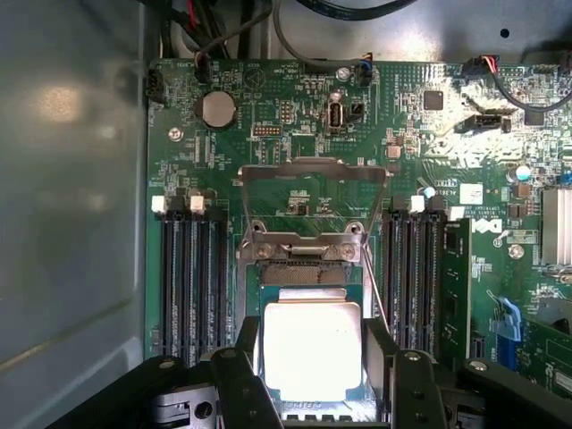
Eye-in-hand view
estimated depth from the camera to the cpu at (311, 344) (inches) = 5.4
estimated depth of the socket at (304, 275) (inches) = 7.6
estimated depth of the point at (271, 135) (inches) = 7.9
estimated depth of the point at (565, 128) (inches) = 7.9
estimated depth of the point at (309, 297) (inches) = 5.7
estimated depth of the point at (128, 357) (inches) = 7.5
